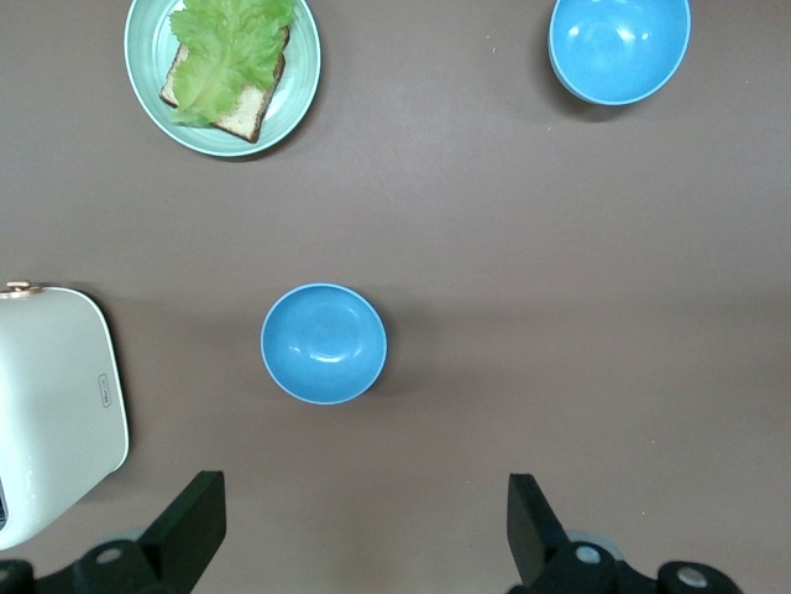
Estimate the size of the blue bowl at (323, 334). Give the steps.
Real size ≈ 13.8 cm
Edges: (261, 344), (386, 344)
Apparent size = 386 - 261 = 125 px
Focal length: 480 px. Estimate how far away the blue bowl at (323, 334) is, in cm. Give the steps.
Distance from the camera = focal length · real size / apparent size = 480 · 13.8 / 125 = 53.0 cm
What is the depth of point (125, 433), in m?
0.56
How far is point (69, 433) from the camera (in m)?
0.47
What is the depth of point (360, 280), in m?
0.55
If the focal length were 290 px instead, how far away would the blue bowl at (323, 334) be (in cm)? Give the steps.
Distance from the camera = focal length · real size / apparent size = 290 · 13.8 / 125 = 32.0 cm
